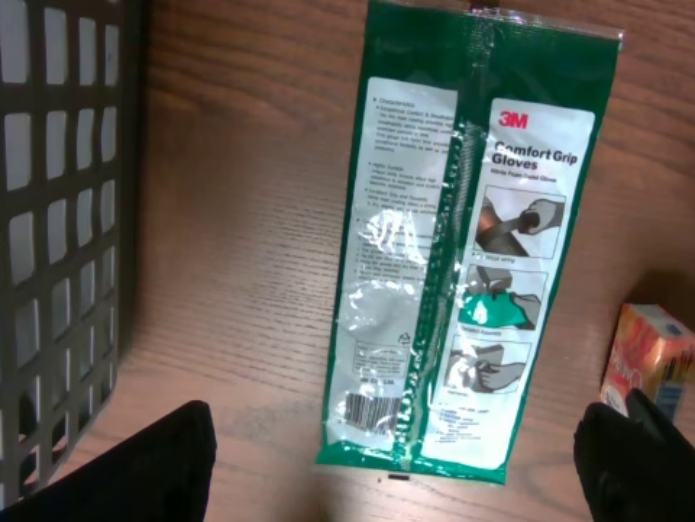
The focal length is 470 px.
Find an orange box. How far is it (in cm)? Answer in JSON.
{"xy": [653, 354], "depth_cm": 26.2}
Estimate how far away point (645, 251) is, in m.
0.293
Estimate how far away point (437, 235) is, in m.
0.280
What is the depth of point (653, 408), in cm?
24.9
